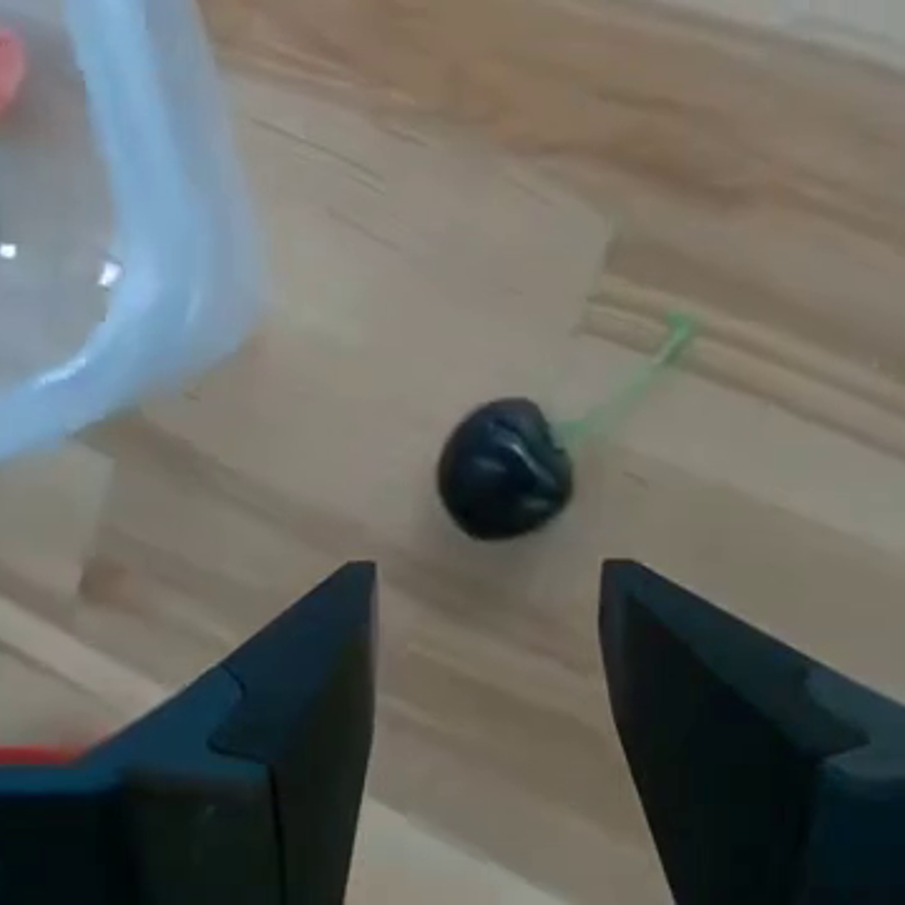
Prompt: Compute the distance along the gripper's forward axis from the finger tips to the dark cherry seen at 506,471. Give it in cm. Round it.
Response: Approximately 4 centimeters.

